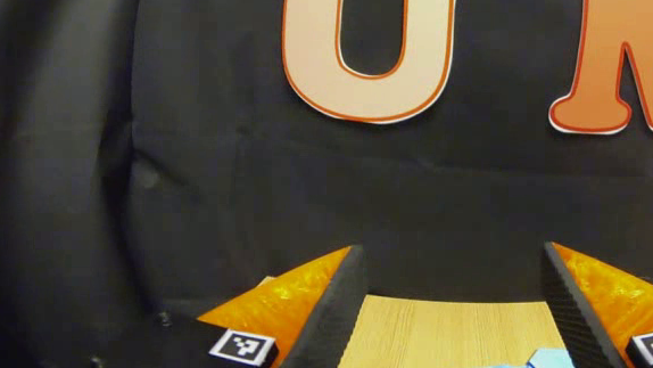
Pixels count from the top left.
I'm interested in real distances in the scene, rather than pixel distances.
straight-line distance point <356, 116> to point <482, 185> ... 226 millimeters
straight-line distance point <586, 348> to point <437, 226> ... 502 millimeters
straight-line distance point <332, 263> to point <651, 45> ... 485 millimeters
point <332, 263> depth ... 149 millimeters
measured depth of point <482, 185> ... 505 millimeters
point <476, 210> depth ... 528 millimeters
